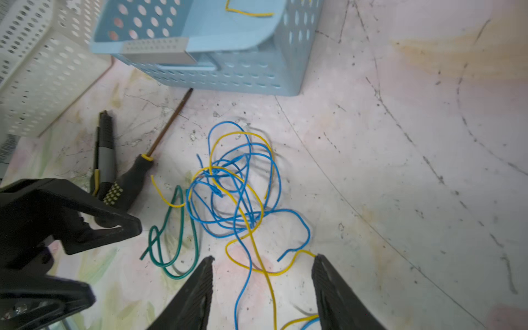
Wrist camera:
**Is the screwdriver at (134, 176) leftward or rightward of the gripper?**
left

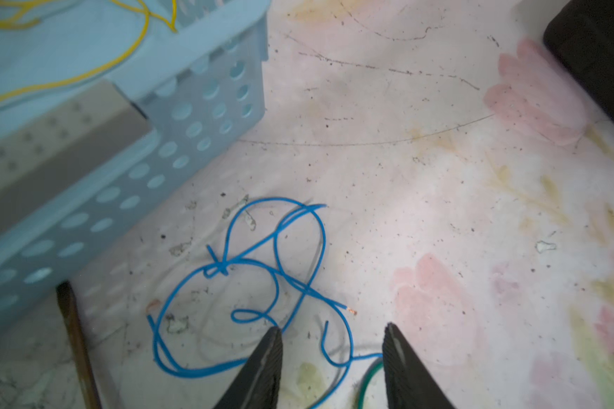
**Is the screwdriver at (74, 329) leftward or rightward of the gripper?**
left

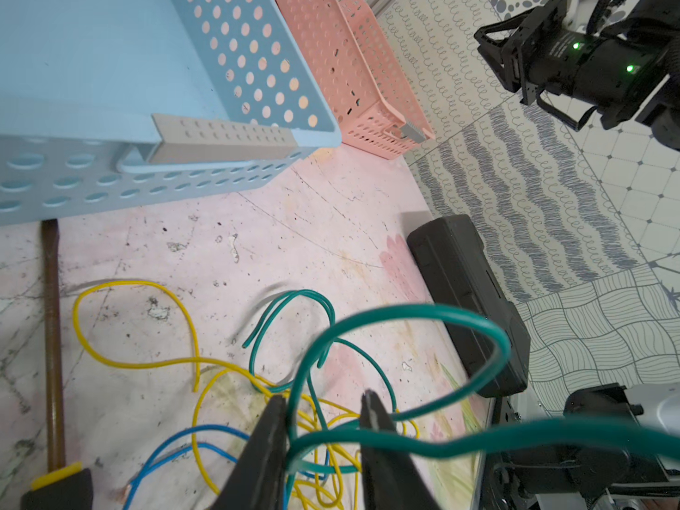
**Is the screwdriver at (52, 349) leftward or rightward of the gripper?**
left

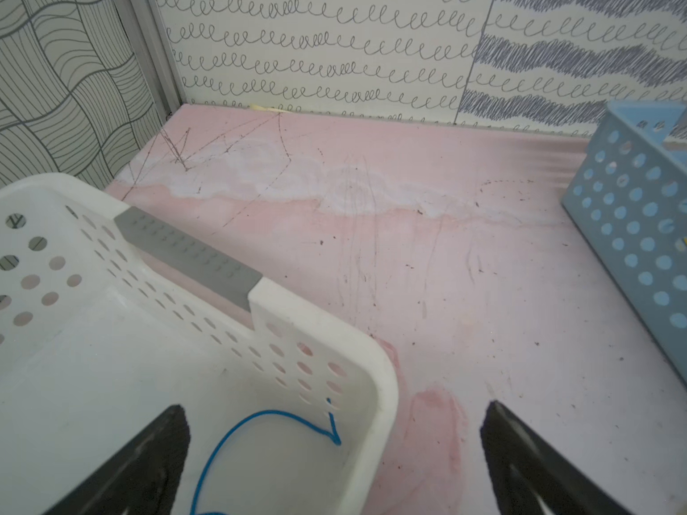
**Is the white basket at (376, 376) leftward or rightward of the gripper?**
right

